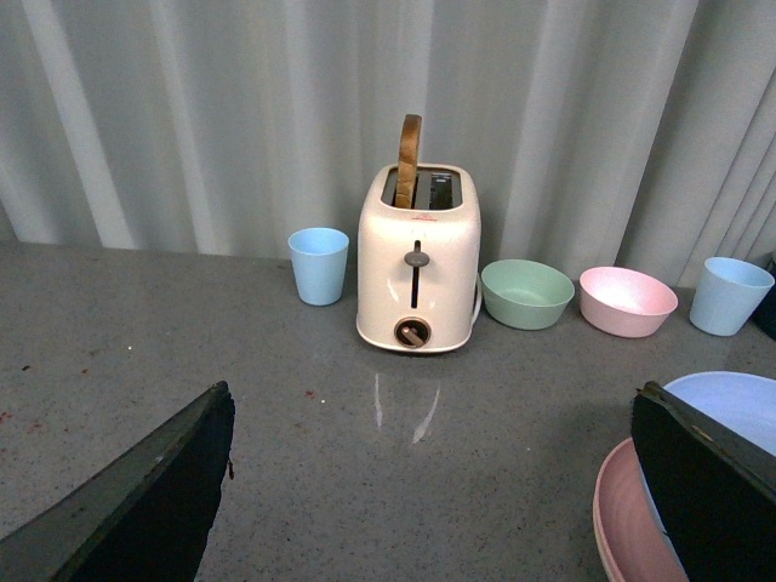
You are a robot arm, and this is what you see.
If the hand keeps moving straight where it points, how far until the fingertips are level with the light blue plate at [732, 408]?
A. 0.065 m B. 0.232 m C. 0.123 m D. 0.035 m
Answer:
B
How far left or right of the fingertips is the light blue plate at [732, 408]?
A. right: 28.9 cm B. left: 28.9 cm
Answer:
A
